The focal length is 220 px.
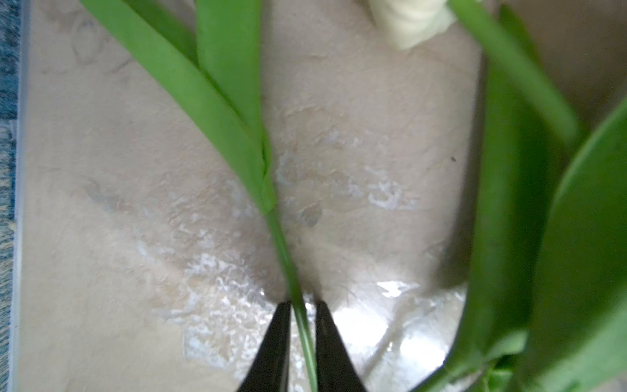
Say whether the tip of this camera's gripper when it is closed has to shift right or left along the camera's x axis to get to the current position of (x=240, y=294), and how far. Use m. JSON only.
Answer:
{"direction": "left", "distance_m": 0.027}

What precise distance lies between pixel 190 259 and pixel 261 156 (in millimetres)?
55

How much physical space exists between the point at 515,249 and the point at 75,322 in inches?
7.52

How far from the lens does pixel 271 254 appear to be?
0.304ft

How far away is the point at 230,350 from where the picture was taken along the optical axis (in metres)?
0.105

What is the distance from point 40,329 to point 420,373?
18.9cm

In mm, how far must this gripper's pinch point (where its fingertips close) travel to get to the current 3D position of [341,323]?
19

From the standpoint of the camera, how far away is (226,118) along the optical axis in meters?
0.077

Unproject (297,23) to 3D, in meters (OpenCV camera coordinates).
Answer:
(-0.001, -0.052, 0.074)

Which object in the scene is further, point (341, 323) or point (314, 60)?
point (341, 323)

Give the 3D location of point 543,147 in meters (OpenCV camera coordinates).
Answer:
(0.073, -0.012, 0.066)

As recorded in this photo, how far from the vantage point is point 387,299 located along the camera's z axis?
0.092 metres

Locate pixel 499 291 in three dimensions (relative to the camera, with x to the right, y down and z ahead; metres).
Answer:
(0.064, 0.031, 0.071)

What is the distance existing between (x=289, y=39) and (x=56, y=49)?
9.1 cm

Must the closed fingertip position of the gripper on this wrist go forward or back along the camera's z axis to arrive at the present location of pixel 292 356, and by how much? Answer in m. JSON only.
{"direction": "back", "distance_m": 0.028}

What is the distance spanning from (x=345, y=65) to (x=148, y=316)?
0.441 ft

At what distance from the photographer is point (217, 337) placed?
0.104 m

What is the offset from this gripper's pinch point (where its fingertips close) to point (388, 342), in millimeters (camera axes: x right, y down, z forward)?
(39, 12, 2)

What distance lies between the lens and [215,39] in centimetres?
7.2

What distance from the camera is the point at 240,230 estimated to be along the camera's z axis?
9.2cm

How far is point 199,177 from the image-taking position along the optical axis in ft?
0.292

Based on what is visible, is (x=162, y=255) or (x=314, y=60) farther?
(x=162, y=255)

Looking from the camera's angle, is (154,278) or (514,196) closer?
(514,196)

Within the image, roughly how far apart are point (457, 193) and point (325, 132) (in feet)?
0.175

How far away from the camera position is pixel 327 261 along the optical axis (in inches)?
3.60
